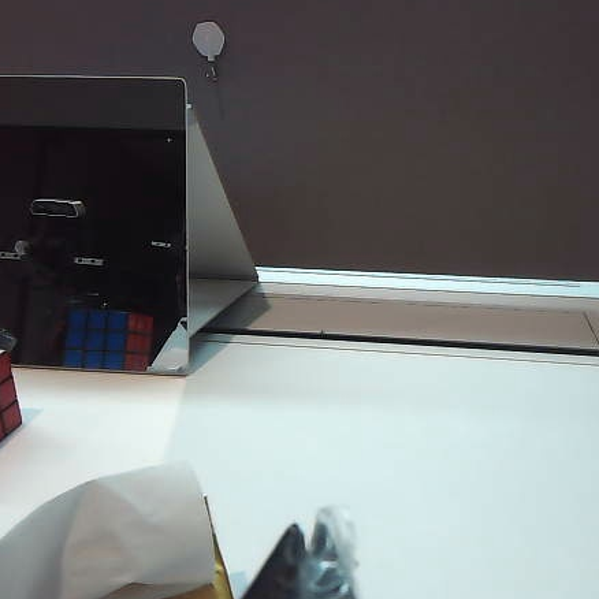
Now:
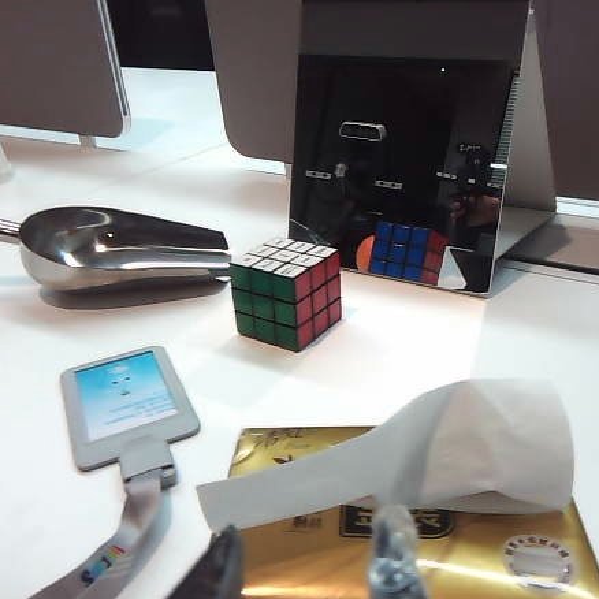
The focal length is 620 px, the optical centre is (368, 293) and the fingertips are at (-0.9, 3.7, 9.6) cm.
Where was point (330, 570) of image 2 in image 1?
out of view
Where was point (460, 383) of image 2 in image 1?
[89, 483]
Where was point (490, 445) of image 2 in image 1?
[124, 539]
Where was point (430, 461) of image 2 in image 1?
[64, 570]
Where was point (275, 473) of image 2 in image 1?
out of view
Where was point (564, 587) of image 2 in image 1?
out of view
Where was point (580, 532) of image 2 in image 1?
[229, 598]
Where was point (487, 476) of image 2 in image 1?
[125, 571]
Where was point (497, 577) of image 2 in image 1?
out of view
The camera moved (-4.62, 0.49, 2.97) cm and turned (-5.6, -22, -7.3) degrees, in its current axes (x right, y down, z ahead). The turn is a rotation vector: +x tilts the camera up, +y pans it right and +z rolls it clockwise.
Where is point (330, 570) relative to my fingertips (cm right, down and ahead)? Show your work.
Same point in image 1: out of view, so can't triangulate
Depth ≈ 20.2 cm
Right of the camera = (x - centre x) * depth / focal length = (330 - 368) * 20.2 / 620 = -1.2 cm
Down from the camera = (y - centre y) * depth / focal length = (570 - 293) * 20.2 / 620 = 9.0 cm
Offset = (right, down, depth) - fingertips = (-1.2, 9.0, 20.2) - (-0.9, 3.7, 9.6) = (-0.3, 5.3, 10.6) cm
Is that point where the fingertips would close? no
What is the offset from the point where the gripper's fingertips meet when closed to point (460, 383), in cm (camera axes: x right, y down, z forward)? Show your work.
Same point in image 1: (89, 483)
Lens distortion: small
Corrected for the turn = (89, 483) rotated by (5.6, 22, 7.3) degrees = (331, 385)
Disparity in x = 331 - 460 = -129 px
Pixels from centre = 331 - 368 = -37 px
Depth = (focal length * move right - pixels from centre * move ahead) / disparity = (620 * (-4.62) - (-37) * 2.97) / (-129) = (-2864.4 - (-109.89)) / (-129) = -2754.51 / (-129) = 21.4 cm
Right of the camera = (x - centre x) * depth / focal length = (460 - 368) * 21.4 / 620 = 3.2 cm
Down from the camera = (y - centre y) * depth / focal length = (383 - 293) * 21.4 / 620 = 3.1 cm
Offset = (right, down, depth) - fingertips = (3.2, 3.1, 21.4) - (-0.9, 3.7, 9.6) = (4.1, -0.6, 11.8) cm
Is that point where the fingertips would close? no
